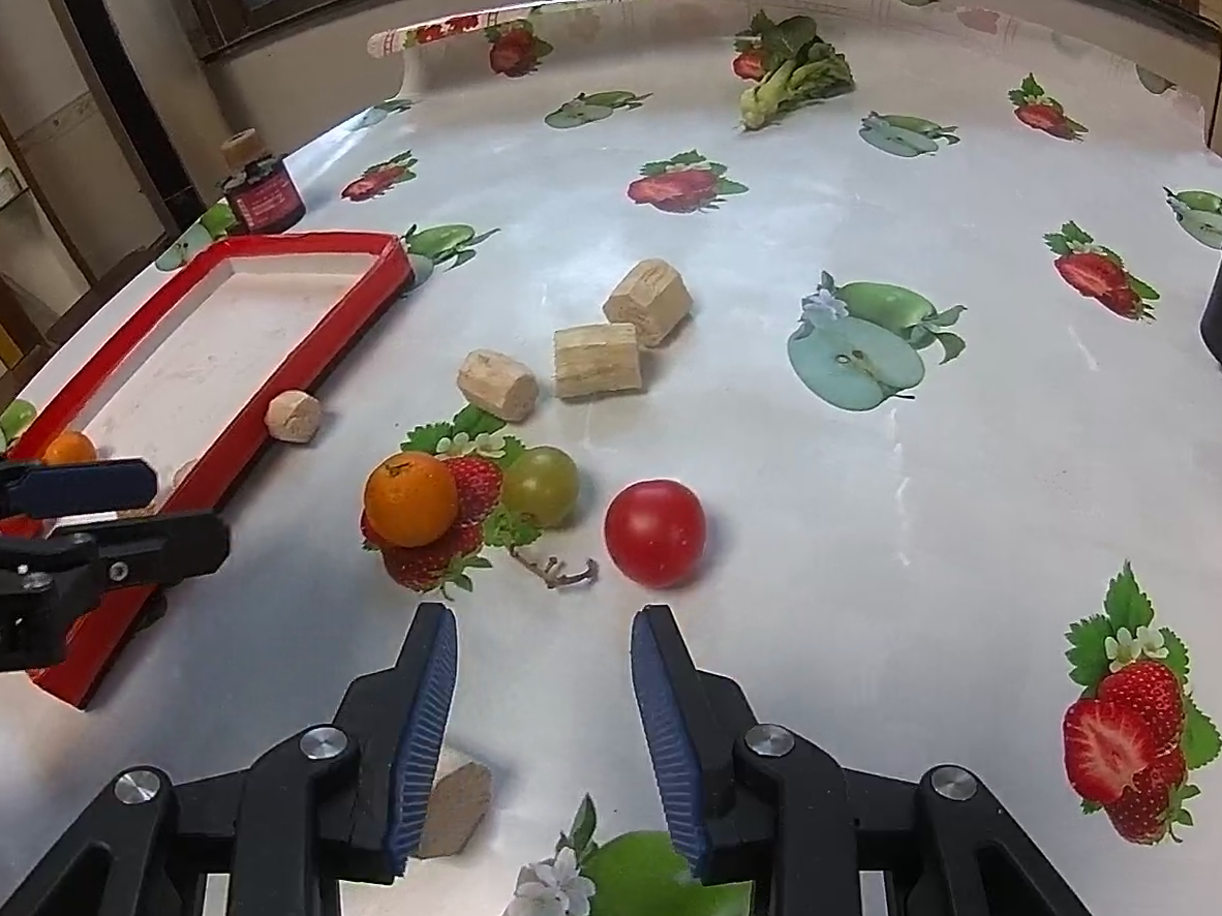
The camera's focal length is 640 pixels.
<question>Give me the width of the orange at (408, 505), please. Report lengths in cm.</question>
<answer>I'd estimate 3.4 cm.</answer>
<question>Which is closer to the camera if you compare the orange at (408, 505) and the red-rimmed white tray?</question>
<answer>Looks like the orange.</answer>
